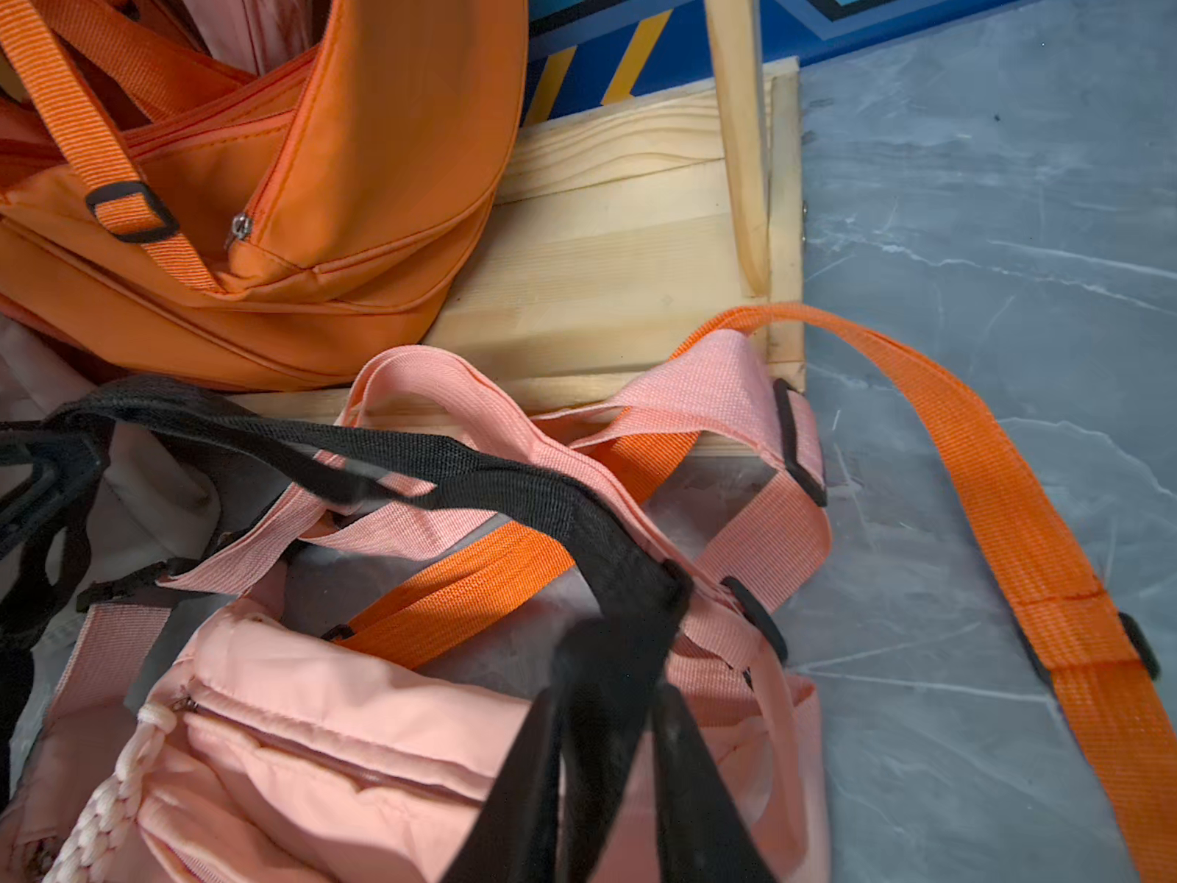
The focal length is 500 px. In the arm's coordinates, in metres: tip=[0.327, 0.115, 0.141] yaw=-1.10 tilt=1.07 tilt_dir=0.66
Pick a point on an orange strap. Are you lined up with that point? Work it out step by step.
Orange strap: at (1065, 611)
Where the gripper would land if lowered straight down: (715, 746)
Error right in the picture ≈ 0.127 m
Error up in the picture ≈ 0.035 m
Picture right, in the arm's axes = (cos(yaw), sin(yaw)) = (cos(-1.10), sin(-1.10)) = (0.454, -0.891)
Picture up, in the arm's axes = (-sin(yaw), cos(yaw)) = (0.891, 0.454)
Move = error right * picture right + error up * picture up = 0.127 * (0.454, -0.891) + 0.035 * (0.891, 0.454) = (0.089, -0.097) m
New position = tip + move = (0.327, 0.115) + (0.089, -0.097) = (0.416, 0.018) m
Length of the move = sqrt(0.089^2 + (-0.097)^2) = 0.132 m
Lined up (within 0.02 m)? 0.132 >= 0.02, so no
